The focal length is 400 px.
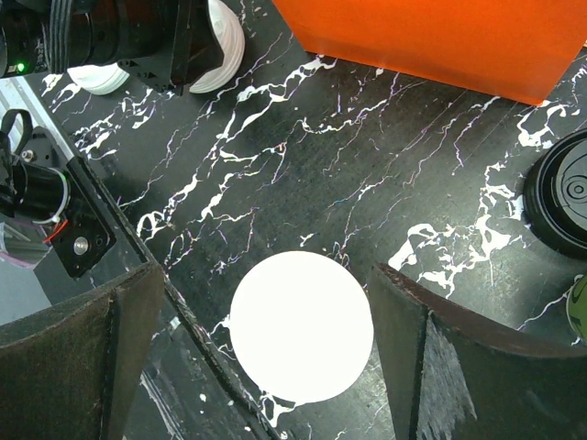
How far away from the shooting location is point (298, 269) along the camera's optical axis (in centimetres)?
23.8

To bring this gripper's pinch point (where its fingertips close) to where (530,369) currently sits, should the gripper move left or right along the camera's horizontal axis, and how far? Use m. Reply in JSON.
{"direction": "right", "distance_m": 0.045}

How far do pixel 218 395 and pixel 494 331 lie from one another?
333mm

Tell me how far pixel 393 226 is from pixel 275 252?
0.11 meters

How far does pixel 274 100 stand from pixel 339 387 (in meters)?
0.27

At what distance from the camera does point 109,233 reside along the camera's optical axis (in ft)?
1.40

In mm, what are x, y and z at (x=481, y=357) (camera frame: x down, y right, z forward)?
(24, 32, 69)

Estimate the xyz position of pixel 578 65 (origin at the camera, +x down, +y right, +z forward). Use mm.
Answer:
(-118, 217, 307)

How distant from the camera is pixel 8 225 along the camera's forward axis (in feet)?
1.59

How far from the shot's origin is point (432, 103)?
339 mm

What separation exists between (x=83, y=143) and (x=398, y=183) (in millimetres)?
364

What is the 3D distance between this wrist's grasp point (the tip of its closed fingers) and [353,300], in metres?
0.09

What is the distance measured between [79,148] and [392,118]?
35.9 cm

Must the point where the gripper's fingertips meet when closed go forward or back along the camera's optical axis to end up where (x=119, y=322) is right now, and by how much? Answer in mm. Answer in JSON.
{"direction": "back", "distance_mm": 39}

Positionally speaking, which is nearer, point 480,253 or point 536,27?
point 536,27

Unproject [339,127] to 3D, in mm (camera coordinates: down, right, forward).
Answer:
(-83, 42, 362)

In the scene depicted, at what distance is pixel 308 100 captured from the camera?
37.6 cm

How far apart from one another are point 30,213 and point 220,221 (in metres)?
0.20

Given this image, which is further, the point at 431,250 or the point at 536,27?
the point at 431,250

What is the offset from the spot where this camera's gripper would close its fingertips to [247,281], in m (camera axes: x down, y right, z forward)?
(0.020, -0.017, 0.099)

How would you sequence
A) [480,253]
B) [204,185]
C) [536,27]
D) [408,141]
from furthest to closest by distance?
[204,185], [408,141], [480,253], [536,27]

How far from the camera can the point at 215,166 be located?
0.40 metres

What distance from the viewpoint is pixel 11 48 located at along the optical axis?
192mm

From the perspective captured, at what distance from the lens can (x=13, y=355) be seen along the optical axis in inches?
2.58

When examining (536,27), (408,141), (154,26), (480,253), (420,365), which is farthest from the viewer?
(408,141)

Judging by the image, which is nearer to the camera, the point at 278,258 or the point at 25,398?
the point at 25,398

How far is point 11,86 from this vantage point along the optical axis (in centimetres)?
52.3
